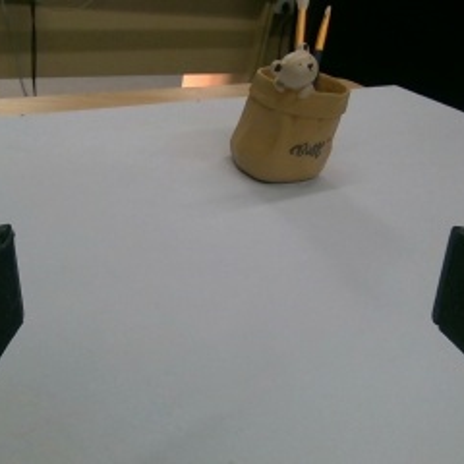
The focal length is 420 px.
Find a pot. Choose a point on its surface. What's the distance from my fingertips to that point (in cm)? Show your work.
Where the fingertips would meet: pixel (220, 239), depth ≈ 11.2 cm
Pot: pixel (290, 132), depth ≈ 32.0 cm
Forward = object depth - fingertip depth = 32.0 - 11.2 = 20.8 cm
Right of the fingertips ≈ 7.2 cm
Down from the fingertips ≈ -7.8 cm
Distance = sqrt(forward^2 + right^2 + down^2) = sqrt(20.8^2 + 7.2^2 + (-7.8)^2) = 23.4 cm
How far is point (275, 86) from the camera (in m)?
0.305
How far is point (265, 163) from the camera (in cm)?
33.4
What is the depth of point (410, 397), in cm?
19.6
